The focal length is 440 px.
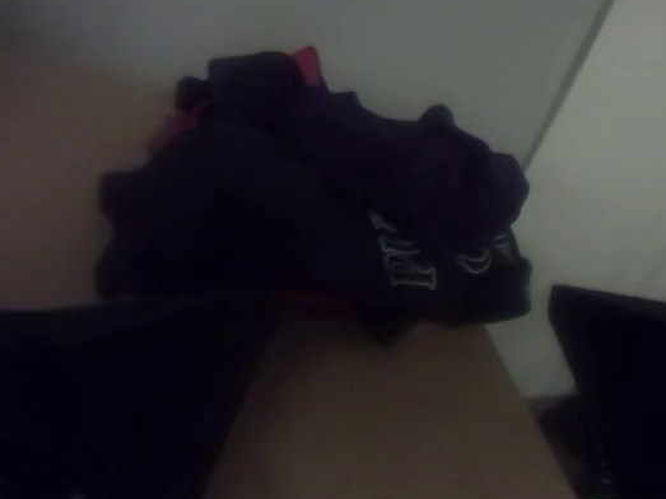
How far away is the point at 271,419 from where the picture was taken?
21.7 centimetres

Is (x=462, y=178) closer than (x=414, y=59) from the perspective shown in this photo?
Yes

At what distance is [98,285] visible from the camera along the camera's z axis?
0.237 meters

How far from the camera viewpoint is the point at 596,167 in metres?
0.775

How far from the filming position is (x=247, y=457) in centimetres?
19.4

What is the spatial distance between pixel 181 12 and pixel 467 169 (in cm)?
51.3

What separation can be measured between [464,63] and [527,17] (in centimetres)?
13.7

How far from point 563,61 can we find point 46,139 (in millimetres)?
770

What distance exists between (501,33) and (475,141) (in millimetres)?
430

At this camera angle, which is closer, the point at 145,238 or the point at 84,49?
the point at 145,238

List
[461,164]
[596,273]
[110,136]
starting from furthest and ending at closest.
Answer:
[596,273] > [110,136] > [461,164]

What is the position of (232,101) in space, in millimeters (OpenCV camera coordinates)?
(-78, -107, 308)

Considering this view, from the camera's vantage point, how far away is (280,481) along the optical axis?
0.620 ft

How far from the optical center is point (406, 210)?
10.52 inches

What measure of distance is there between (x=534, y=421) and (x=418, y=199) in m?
0.174

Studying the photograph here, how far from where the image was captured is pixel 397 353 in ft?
0.938

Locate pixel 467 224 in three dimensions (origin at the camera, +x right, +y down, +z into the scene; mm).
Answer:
(84, -15, 263)

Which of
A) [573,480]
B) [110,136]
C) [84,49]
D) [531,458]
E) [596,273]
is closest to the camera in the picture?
[531,458]

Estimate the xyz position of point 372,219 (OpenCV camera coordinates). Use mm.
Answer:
(24, -18, 269)

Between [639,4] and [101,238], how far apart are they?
887mm

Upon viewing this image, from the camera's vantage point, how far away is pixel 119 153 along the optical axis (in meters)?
0.355

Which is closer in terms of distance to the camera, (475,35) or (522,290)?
(522,290)

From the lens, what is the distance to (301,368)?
0.251 m
